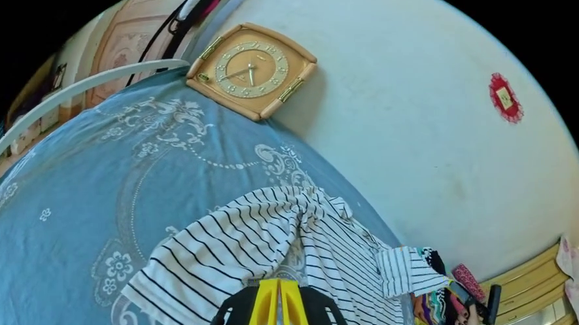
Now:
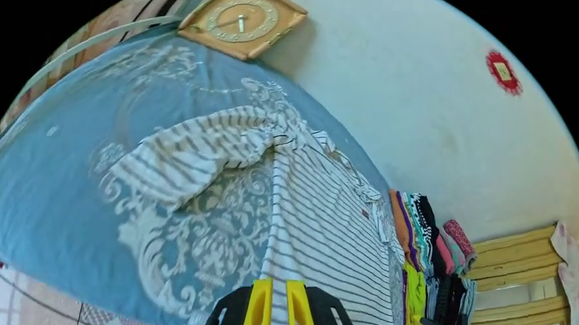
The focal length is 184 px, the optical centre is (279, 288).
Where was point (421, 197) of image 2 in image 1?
[432, 253]
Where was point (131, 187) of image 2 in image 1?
[149, 317]
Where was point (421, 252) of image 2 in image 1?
[434, 310]
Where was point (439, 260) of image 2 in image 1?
[451, 310]
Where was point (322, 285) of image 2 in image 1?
out of view
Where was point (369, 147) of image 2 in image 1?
[380, 206]
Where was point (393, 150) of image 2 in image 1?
[403, 206]
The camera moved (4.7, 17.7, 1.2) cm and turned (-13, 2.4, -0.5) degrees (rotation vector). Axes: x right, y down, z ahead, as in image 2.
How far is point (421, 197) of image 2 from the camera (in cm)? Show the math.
Match in image 1: (432, 253)
Lens distortion: too large to triangulate
Depth ≈ 99.8 cm
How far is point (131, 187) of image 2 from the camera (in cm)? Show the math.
Match in image 1: (149, 317)
Lens distortion: too large to triangulate
Depth ≈ 24.5 cm
